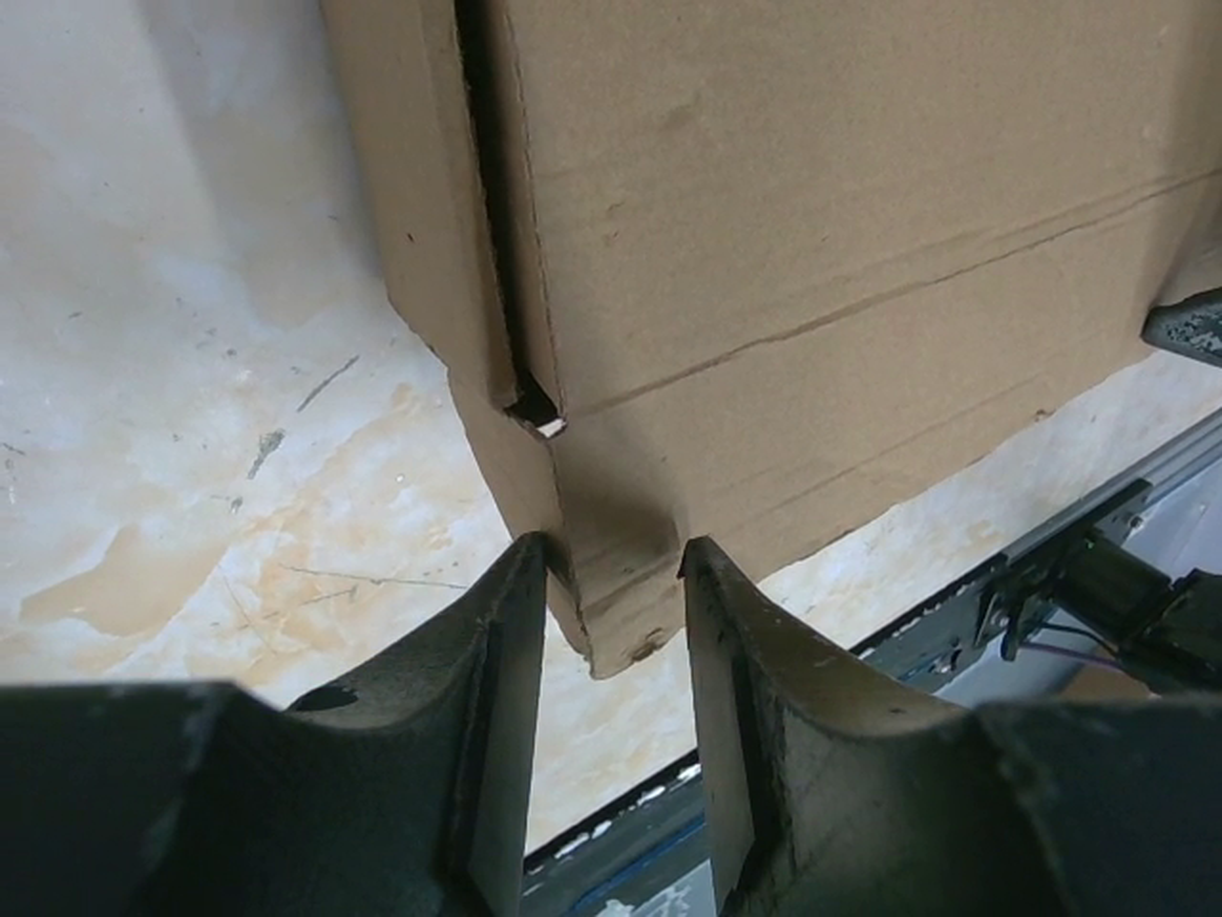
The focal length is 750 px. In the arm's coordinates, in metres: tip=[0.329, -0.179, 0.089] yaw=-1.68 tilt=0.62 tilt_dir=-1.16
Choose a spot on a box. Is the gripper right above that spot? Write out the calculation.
Box: pixel (745, 266)
Where the gripper would land: (625, 555)
Error right in the picture ~ 0.026 m
Error up in the picture ~ 0.054 m
Picture right, in the arm's axes = (cos(yaw), sin(yaw)) = (cos(-1.68), sin(-1.68)) = (-0.109, -0.994)
Picture up, in the arm's axes = (-sin(yaw), cos(yaw)) = (0.994, -0.109)
Move = error right * picture right + error up * picture up = 0.026 * (-0.109, -0.994) + 0.054 * (0.994, -0.109) = (0.051, -0.032) m
Target = tip + move = (0.329, -0.179) + (0.051, -0.032) = (0.380, -0.211) m
Distance to move = sqrt(0.051**2 + (-0.032)**2) = 0.060 m
Lined up (within 0.02 m)? 0.060 >= 0.02, so no
